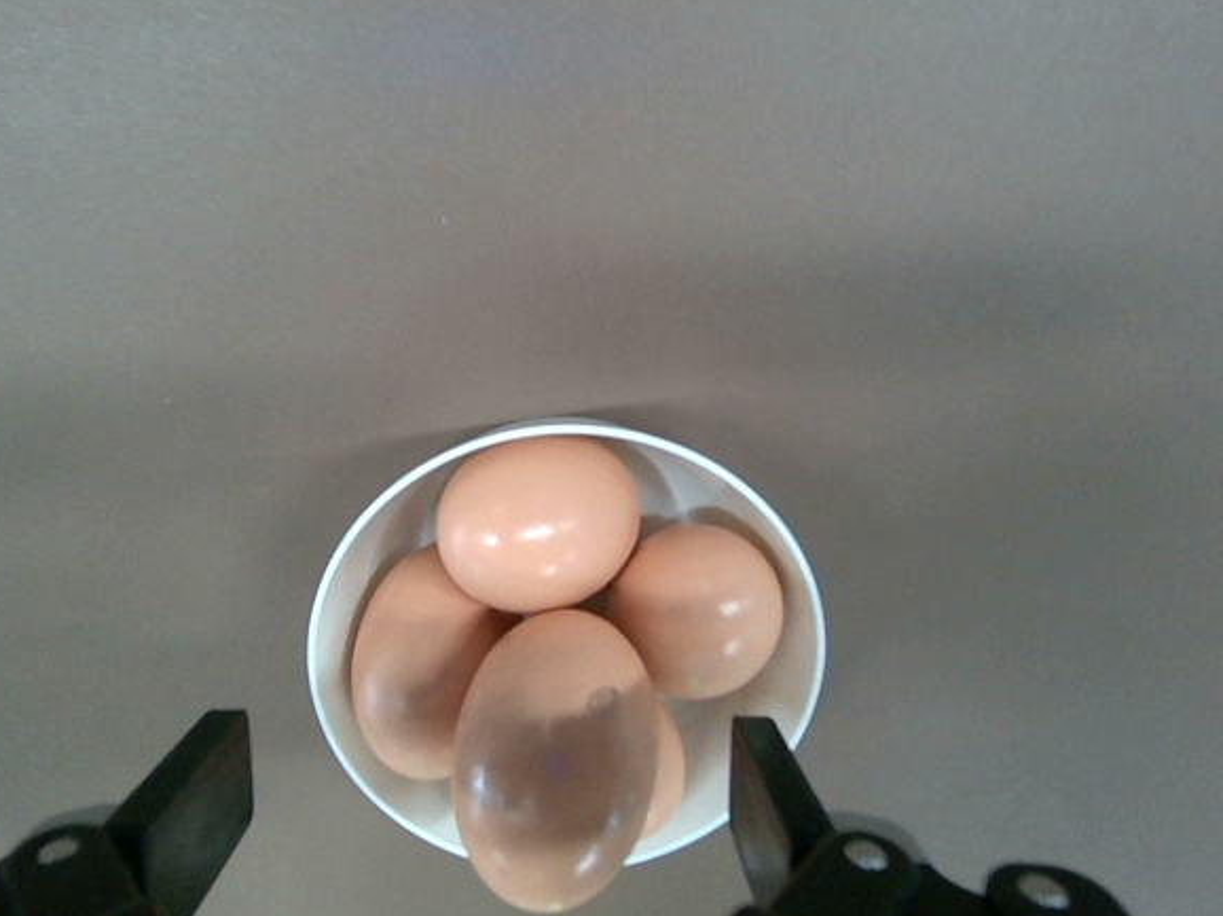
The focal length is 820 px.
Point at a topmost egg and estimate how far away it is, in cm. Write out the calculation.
Location: (557, 760)
Endpoints: (456, 742), (658, 782)
Size in the image = sqrt((658 - 456)**2 + (782 - 742)**2) = 206 px
True size ~ 4.2 cm
Distance from the camera = focal length * true size / size in the image = 820 * 4.2 / 206 = 16.7 cm
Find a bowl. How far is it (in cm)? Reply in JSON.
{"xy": [324, 623], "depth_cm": 18.7}
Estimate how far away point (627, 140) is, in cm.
19.7
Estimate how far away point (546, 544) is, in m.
0.18
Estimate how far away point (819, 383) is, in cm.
21.6
